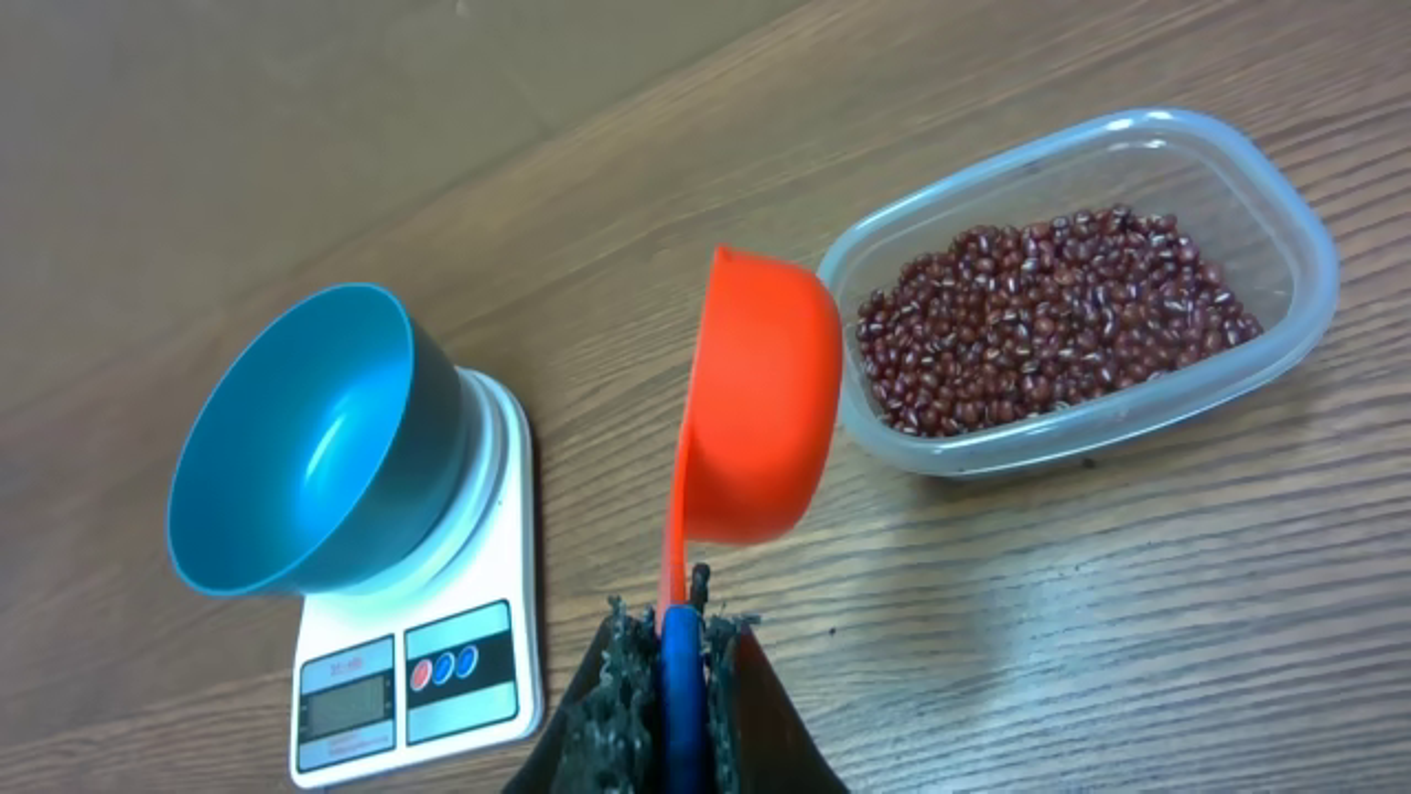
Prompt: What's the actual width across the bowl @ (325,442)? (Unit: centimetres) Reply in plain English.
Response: Roughly 16.0 cm.

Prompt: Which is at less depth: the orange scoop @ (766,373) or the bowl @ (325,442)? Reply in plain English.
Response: The orange scoop sits closer.

